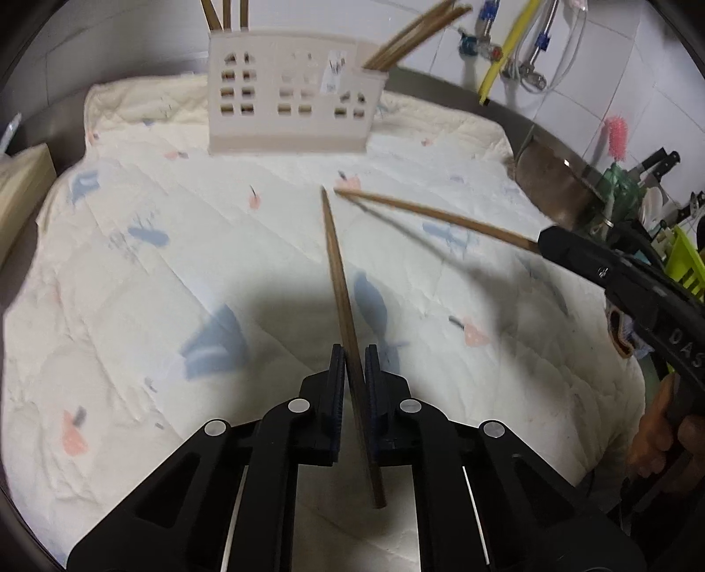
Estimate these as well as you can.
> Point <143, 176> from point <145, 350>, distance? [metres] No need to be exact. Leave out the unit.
0.20
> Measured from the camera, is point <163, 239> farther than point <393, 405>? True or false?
true
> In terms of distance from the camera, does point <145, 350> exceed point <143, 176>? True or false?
false
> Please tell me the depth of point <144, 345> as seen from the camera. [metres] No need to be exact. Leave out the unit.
0.12
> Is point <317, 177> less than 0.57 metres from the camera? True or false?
true
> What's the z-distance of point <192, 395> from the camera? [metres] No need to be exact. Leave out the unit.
0.11
